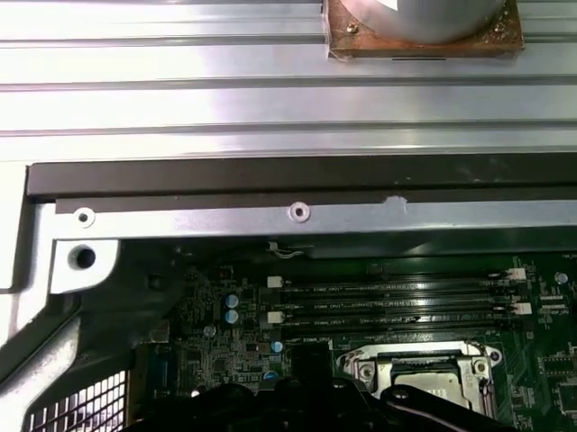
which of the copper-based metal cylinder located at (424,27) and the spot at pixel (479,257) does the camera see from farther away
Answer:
the copper-based metal cylinder located at (424,27)
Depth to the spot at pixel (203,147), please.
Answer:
26.7 cm
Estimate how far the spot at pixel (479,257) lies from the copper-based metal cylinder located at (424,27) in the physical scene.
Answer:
17.7 cm
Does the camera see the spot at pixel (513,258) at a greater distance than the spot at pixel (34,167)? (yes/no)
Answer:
yes
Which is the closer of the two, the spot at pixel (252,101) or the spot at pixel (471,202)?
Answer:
the spot at pixel (471,202)
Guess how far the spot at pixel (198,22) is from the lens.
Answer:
29.5 cm
